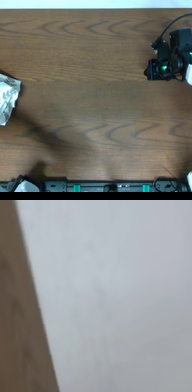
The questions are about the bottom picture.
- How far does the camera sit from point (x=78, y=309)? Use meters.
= 0.699
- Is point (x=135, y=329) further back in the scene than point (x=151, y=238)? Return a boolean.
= true
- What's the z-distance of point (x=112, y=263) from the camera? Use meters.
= 0.627
